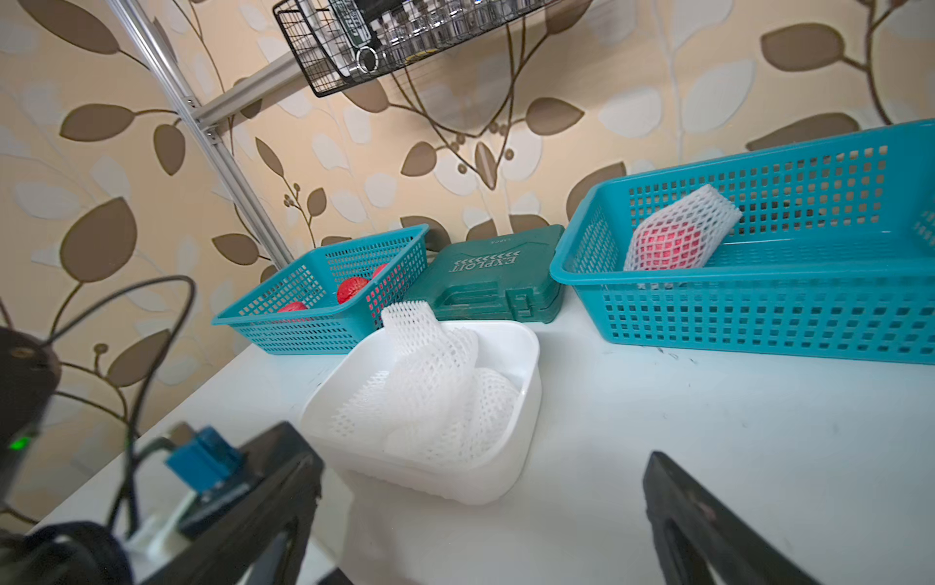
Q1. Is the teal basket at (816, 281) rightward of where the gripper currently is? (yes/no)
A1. yes

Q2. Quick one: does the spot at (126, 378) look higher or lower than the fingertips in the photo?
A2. higher

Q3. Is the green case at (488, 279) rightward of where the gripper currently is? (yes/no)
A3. yes

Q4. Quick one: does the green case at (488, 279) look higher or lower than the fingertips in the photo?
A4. higher

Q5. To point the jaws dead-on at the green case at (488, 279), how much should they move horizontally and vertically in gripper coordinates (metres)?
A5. 0.017 m right / 0.116 m down

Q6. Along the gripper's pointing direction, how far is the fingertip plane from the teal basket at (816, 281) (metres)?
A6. 0.148 m

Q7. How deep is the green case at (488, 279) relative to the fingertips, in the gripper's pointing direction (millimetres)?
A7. 370 mm

